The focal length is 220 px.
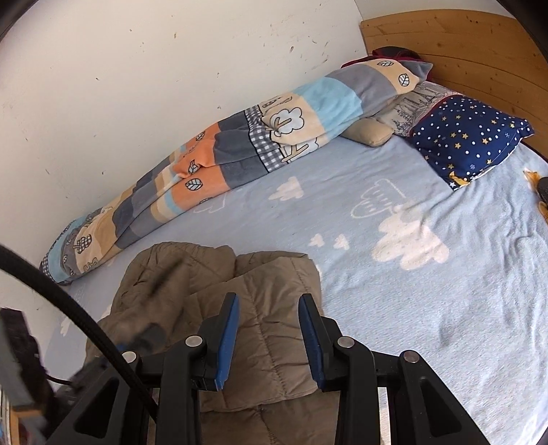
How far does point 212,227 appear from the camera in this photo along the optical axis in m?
0.56

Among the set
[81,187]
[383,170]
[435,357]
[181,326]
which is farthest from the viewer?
[81,187]

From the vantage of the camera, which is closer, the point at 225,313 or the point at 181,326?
the point at 225,313

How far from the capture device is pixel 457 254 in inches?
9.75

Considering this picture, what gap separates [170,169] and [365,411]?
772 mm

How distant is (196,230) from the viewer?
1.893ft

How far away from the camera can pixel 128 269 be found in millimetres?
368

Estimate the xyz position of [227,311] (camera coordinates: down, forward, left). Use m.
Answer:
(0.041, 0.095, 0.021)

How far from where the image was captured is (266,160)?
613 millimetres

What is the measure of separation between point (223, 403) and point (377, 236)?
324mm

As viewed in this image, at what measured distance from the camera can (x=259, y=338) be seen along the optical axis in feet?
0.77

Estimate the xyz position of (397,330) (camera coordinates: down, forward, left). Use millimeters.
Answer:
(127, 218, -151)

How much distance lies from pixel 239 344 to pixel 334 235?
0.24m

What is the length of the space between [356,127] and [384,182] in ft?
0.78

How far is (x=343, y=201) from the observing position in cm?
43.6

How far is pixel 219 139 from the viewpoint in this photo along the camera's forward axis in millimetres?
630

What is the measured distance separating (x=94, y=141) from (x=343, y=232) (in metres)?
1.23

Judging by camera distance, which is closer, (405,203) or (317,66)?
(405,203)

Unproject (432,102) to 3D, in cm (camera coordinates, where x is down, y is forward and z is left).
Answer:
(-34.4, 43.6, -43.7)

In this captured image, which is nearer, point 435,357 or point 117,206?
point 435,357

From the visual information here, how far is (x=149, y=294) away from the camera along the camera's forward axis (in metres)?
0.32

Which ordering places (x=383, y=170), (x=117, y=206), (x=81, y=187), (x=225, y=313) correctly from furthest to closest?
1. (x=81, y=187)
2. (x=117, y=206)
3. (x=383, y=170)
4. (x=225, y=313)

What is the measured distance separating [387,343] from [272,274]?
17.1 cm
